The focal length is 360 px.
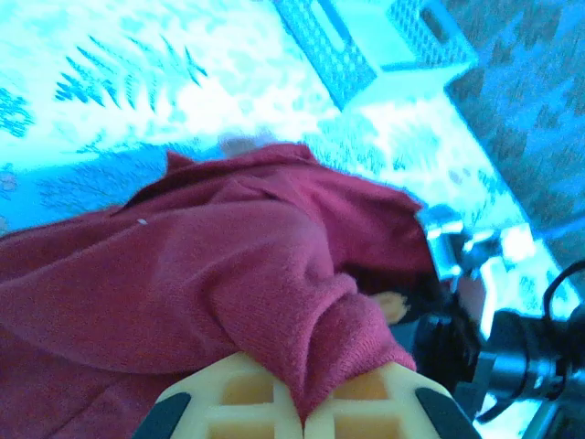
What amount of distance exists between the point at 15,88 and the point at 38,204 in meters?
0.11

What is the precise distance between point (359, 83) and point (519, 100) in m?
0.37

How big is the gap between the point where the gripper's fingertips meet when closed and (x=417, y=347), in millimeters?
162

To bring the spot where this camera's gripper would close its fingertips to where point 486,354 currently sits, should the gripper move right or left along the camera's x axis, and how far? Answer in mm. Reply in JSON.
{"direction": "right", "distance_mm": 106}

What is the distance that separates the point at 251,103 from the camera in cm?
41.0

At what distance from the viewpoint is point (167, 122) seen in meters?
0.34

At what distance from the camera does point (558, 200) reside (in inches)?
24.71

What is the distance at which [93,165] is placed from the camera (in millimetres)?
293

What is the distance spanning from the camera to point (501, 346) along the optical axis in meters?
0.22

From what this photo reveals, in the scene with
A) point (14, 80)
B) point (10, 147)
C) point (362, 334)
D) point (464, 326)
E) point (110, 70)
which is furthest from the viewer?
point (110, 70)

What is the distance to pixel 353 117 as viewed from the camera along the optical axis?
494mm

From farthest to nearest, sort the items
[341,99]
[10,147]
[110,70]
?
[341,99]
[110,70]
[10,147]

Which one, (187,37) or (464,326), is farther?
(187,37)

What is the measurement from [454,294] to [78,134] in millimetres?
318

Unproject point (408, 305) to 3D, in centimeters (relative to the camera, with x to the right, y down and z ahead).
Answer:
(7.7, 5.8, 24.2)

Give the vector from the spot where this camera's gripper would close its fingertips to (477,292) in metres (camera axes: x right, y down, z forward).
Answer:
(0.107, 0.009, 0.119)

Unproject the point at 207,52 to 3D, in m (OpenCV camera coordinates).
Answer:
(-0.103, -0.194, 0.410)

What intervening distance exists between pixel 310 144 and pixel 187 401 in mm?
388

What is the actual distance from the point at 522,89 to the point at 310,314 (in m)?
0.72

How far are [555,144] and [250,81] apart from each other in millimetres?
535

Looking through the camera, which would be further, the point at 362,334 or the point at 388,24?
the point at 388,24

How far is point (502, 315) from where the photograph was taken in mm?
242

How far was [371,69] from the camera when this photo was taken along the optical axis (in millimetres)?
418

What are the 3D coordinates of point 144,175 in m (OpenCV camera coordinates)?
(-0.132, -0.039, 0.312)

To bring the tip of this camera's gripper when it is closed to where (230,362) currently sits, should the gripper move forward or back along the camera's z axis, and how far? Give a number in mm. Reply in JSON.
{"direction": "back", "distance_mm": 19}

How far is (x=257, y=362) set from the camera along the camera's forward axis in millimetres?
74

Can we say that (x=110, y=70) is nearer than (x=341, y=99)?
Yes
